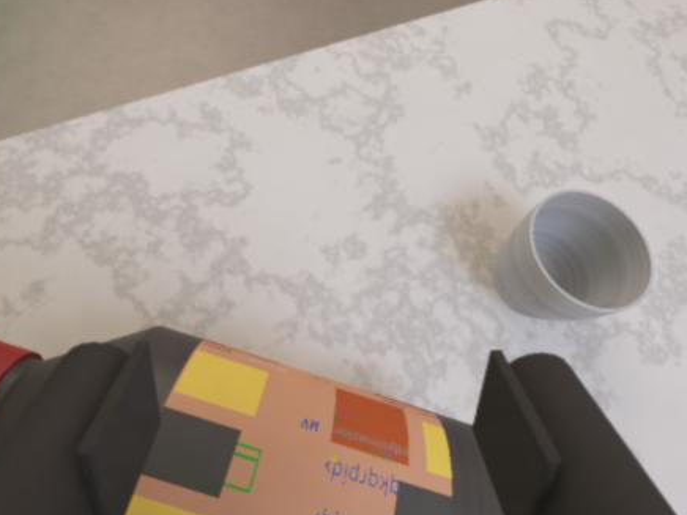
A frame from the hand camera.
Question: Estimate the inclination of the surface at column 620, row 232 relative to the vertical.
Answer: 4 deg.

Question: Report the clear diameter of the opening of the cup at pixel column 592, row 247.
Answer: 48 mm.

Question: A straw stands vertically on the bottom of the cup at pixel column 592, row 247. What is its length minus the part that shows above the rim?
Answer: 43 mm.

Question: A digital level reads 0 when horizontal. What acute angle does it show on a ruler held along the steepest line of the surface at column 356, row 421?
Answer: 41 deg.

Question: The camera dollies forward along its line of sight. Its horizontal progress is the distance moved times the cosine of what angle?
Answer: 67 deg.

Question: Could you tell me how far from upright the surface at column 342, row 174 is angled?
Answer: 90 deg.

